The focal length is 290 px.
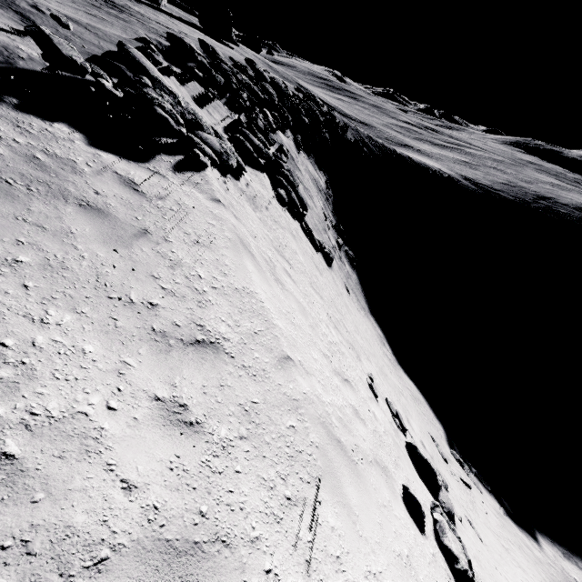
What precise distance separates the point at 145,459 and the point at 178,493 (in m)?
0.41

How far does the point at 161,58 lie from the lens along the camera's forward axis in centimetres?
1174

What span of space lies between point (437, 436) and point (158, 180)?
2135 centimetres

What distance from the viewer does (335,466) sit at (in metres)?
3.98

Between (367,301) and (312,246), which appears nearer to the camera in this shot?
(312,246)

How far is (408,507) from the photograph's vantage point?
588 cm

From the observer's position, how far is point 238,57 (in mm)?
26359

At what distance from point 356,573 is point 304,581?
0.79 m

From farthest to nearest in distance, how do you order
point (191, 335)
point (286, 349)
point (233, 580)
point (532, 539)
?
point (532, 539) > point (286, 349) > point (191, 335) > point (233, 580)

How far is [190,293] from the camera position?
4383 millimetres

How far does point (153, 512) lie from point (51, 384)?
137 centimetres

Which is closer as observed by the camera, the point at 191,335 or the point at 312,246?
the point at 191,335

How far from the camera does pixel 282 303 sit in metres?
6.50

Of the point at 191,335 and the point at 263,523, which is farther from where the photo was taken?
the point at 191,335

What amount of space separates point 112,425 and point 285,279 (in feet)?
19.4

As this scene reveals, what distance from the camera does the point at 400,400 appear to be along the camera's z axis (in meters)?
16.0

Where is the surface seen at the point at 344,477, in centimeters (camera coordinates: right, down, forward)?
(73, 256, 398)

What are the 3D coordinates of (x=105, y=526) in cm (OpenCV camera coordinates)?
(-132, 166, 206)

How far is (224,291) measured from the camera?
4.89 meters

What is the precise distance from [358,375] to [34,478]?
851cm

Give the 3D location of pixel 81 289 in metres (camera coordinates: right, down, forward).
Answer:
(-2.41, -0.02, 3.34)

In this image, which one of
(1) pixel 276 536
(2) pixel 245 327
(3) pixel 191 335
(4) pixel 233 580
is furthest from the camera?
(2) pixel 245 327

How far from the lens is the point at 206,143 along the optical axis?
834 centimetres
